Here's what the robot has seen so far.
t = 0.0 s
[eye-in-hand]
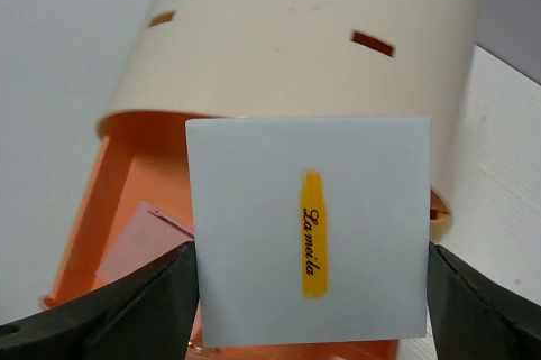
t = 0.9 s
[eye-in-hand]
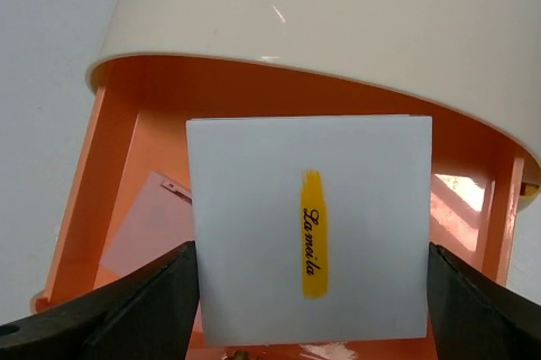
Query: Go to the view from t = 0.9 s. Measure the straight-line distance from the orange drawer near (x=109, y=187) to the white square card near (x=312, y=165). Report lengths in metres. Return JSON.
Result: {"estimate_m": 0.130}
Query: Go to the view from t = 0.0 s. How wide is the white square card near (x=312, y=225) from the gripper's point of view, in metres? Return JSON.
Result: {"estimate_m": 0.074}
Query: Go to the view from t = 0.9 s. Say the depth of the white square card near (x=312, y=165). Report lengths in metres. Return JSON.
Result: {"estimate_m": 0.134}
